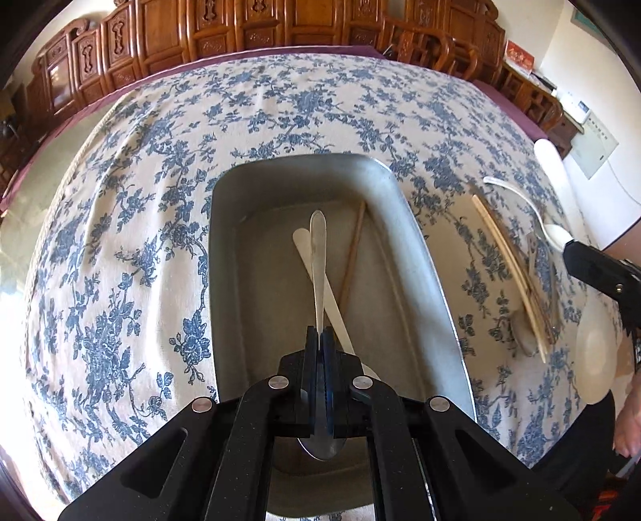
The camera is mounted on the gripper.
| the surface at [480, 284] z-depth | 19 cm |
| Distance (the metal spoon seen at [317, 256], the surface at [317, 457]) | 11 cm |
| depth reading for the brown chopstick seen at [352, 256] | 19 cm |
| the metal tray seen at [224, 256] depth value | 15 cm |
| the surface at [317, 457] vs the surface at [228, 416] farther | the surface at [317, 457] |
